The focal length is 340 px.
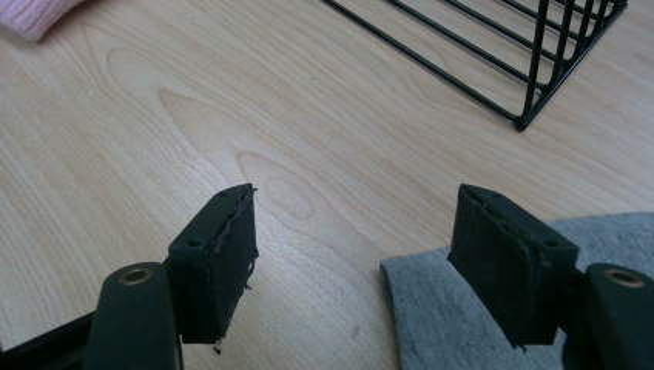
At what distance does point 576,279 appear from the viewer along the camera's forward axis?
66mm

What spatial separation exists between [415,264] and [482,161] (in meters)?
0.069

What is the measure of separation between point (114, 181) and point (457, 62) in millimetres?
188

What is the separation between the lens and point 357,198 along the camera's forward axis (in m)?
0.148

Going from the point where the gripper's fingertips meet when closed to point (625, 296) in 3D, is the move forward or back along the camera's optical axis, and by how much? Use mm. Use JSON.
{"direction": "back", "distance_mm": 55}

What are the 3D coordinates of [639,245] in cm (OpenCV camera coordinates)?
(13.1, 2.6, 14.0)

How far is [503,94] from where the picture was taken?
18.5 centimetres

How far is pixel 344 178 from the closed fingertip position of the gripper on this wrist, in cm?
4.1

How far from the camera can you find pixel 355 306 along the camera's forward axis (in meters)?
0.126

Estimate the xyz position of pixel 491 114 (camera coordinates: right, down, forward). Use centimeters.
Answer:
(8.8, -3.7, 17.7)

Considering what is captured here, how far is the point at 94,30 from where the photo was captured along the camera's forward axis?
187 millimetres

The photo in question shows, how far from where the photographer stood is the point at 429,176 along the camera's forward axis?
0.512ft

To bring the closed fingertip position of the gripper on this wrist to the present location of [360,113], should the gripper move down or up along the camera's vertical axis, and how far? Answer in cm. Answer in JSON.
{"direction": "up", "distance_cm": 4.3}

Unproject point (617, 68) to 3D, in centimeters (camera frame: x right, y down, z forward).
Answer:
(17.8, -7.1, 20.4)

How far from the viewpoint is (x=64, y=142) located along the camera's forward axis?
15.0 centimetres

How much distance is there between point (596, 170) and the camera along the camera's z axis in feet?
0.541

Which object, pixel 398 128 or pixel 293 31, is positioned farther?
pixel 293 31

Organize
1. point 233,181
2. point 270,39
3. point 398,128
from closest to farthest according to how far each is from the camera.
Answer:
point 233,181 → point 398,128 → point 270,39

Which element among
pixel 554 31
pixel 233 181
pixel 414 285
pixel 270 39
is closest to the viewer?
pixel 414 285

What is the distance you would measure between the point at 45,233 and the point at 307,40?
0.516 ft

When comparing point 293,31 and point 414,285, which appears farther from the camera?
point 293,31

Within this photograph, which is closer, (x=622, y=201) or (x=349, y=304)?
(x=349, y=304)

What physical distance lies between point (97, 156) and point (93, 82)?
47mm

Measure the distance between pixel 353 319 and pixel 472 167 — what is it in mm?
91

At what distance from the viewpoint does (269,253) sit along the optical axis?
13.3 centimetres

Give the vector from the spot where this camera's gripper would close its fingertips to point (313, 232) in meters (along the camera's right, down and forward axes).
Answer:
(-0.014, 0.013, 0.026)

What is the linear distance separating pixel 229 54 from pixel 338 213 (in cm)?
11.1
